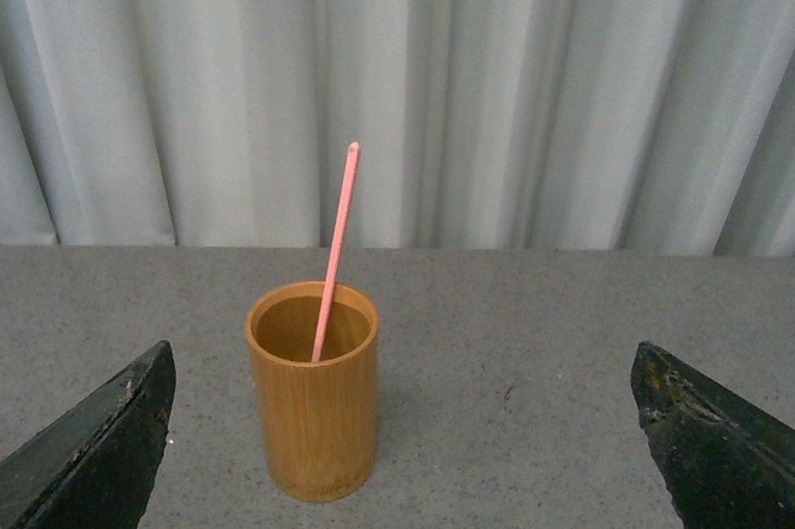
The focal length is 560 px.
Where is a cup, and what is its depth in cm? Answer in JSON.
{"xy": [317, 406], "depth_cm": 32.8}
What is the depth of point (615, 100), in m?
0.585
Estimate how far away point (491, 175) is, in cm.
63.0
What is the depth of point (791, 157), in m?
0.611
